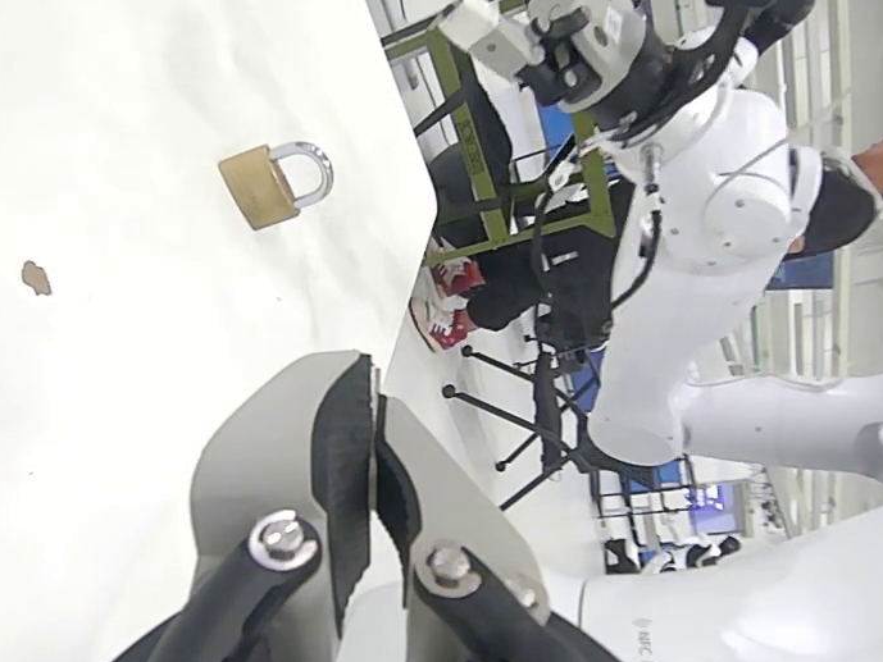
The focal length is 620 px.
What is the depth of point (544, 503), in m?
3.93
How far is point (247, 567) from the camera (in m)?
0.08
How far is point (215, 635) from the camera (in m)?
0.08
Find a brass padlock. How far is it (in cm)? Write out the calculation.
Location: (253, 176)
Opposite edges: (268, 148), (294, 216)
Apparent size = sqrt((294 - 268)**2 + (216 - 148)**2) = 73 px
Real size ~ 4.1 cm
Depth = focal length * real size / apparent size = 620 * 4.1 / 73 = 34.8 cm
